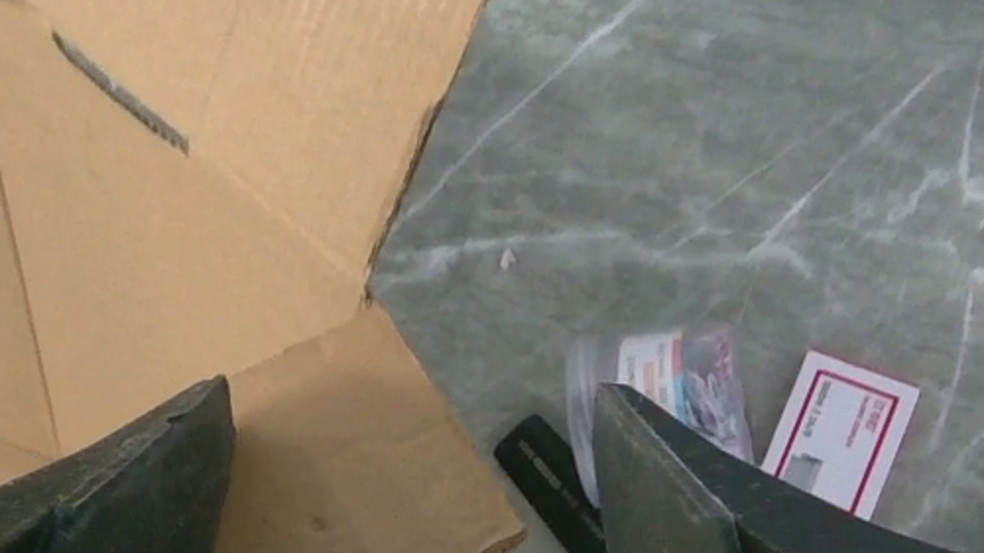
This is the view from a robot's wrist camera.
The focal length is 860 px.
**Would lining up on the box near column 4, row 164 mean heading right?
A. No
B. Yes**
A

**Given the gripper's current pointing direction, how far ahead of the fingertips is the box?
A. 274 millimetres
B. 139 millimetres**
B

